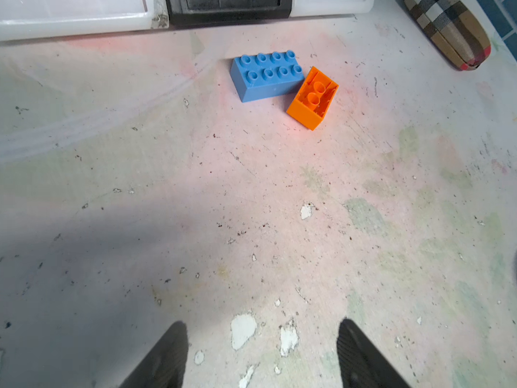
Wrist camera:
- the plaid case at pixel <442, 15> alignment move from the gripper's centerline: Right 25 centimeters, up 13 centimeters
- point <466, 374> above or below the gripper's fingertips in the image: Below
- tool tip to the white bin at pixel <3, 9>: 22 centimeters
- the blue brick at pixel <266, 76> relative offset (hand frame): Right 0 centimeters, up 7 centimeters, forward 17 centimeters
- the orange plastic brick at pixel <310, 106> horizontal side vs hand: Right
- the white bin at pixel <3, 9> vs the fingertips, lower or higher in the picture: Higher
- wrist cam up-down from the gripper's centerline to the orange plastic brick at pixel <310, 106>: Up 5 centimeters
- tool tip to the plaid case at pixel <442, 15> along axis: 35 centimeters
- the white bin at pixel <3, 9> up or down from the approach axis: Up
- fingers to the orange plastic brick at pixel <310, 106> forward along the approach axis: 17 centimeters
